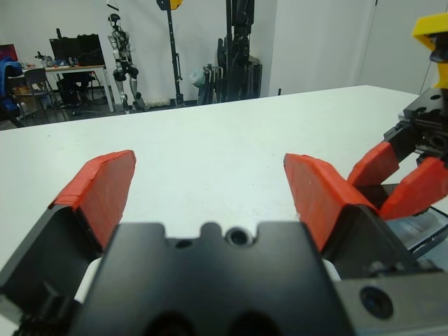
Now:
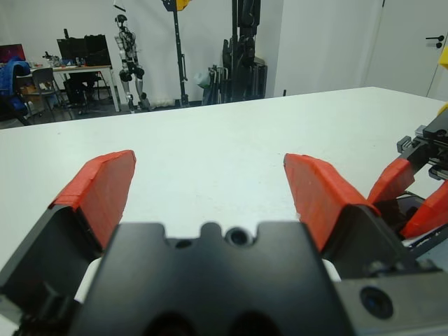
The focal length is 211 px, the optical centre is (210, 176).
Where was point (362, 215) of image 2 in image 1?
on the gripper
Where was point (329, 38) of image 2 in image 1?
[323, 36]
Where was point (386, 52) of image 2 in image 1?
[379, 50]
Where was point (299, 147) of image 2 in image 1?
[295, 147]
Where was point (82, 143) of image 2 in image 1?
[76, 145]
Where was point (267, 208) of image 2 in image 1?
[264, 208]
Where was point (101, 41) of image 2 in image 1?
[94, 41]
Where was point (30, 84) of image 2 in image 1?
[22, 85]
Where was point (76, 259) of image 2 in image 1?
on the gripper
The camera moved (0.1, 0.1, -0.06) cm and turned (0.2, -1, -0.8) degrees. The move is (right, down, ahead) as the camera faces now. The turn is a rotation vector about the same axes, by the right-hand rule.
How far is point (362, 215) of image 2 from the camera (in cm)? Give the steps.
Match in image 1: it moves with the camera, so can't triangulate
Depth by eye ≈ 7.0 cm
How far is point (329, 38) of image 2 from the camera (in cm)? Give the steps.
Match in image 1: (323, 36)
Lens distortion: small
With the camera's turn undone = (323, 36) rotated by (-0.2, 1, 0.8) degrees = (329, 37)
Disparity in y = 37 - 38 = -1 px, too small to triangulate
Depth by eye ≈ 154.2 cm
